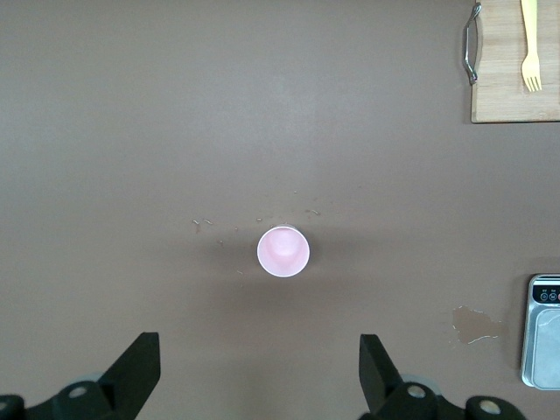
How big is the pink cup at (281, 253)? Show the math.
Physical size ≈ 8.4 cm
Edge pixels: (265, 269), (301, 234)
Size in the image = √((301 − 265)² + (269 − 234)²) = 50 px
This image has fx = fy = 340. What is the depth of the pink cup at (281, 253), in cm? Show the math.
Distance = focal length × physical size / size in the image = 340 × 8.4 / 50 = 57.1 cm
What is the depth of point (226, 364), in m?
0.610
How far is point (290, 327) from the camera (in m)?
0.599
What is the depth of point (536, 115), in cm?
53.6
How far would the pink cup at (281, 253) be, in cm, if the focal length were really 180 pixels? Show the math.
Distance = focal length × physical size / size in the image = 180 × 8.4 / 50 = 30.2 cm
